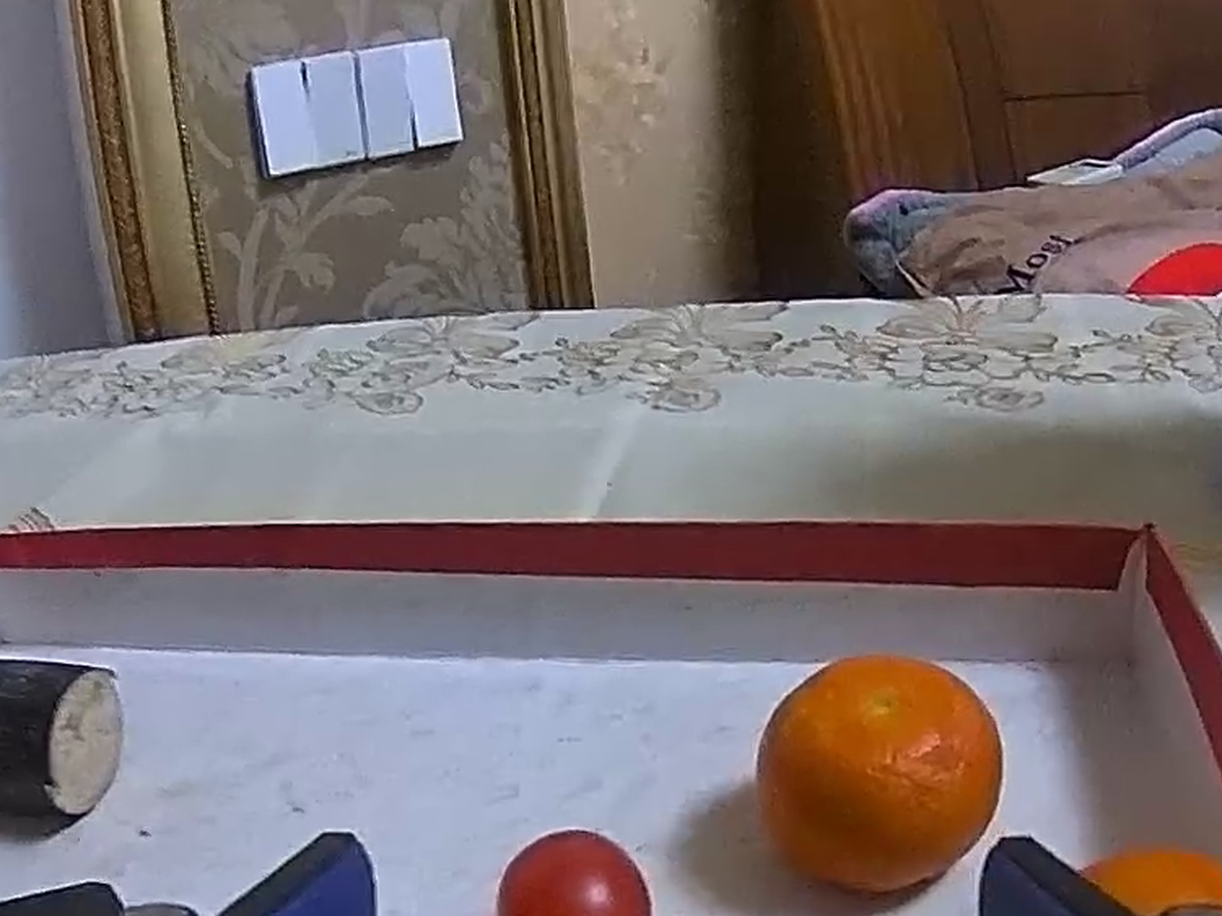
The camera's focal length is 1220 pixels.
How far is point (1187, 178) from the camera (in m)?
1.19
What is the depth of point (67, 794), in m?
0.23
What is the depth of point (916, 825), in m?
0.19
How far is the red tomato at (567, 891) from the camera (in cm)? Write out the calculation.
True size ≈ 2.4 cm
Opposite edges: (498, 899), (645, 884)
Size in pixels = √((645 − 498)² + (899 − 884)²) = 148 px
Distance from the camera = focal length × true size / size in pixels = 1220 × 2.4 / 148 = 19.8 cm
